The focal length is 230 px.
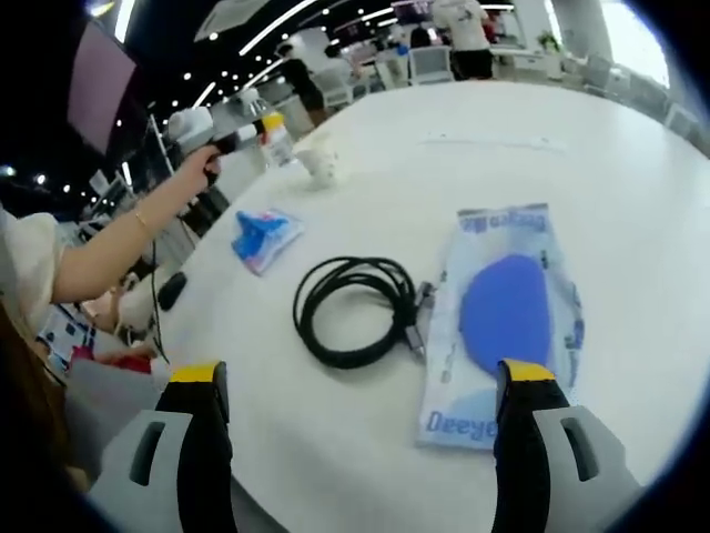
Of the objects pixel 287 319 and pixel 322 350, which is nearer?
pixel 322 350

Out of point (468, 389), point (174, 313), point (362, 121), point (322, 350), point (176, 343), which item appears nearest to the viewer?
point (468, 389)

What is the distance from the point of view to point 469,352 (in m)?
0.15

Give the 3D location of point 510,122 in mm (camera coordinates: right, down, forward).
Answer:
(307, -283, 340)

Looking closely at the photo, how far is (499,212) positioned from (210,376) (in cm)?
25.3

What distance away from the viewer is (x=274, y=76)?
3616 mm

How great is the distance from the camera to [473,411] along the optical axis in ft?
0.38

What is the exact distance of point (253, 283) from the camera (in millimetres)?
306

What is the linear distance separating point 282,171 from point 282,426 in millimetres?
573

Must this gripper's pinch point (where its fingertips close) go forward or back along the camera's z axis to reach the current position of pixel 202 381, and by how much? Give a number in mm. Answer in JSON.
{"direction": "back", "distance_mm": 52}

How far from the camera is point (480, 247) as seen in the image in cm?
19.6

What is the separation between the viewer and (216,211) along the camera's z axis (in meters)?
0.79

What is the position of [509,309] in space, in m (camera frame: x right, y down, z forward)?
(0.114, 0.036, 0.150)

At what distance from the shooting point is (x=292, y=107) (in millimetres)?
3563

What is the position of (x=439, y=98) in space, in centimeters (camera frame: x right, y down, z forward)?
(24.6, -50.3, 56.2)

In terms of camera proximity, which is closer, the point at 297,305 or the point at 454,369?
the point at 454,369

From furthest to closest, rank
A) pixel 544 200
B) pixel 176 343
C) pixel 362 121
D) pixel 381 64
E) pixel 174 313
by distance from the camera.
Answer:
pixel 381 64, pixel 362 121, pixel 174 313, pixel 176 343, pixel 544 200

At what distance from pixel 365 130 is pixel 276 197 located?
0.950 ft

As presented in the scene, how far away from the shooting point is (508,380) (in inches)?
3.01

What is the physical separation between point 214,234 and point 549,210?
0.64 metres

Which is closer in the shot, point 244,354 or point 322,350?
point 322,350

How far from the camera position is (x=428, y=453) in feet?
0.38

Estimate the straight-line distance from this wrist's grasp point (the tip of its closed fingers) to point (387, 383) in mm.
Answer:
53

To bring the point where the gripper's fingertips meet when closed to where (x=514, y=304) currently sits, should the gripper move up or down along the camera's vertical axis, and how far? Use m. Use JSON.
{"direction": "up", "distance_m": 0.023}

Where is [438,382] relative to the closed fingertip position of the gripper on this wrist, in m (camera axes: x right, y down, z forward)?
(0.043, 0.027, 0.011)

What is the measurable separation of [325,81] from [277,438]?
3160 millimetres

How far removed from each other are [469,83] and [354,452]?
1024 mm
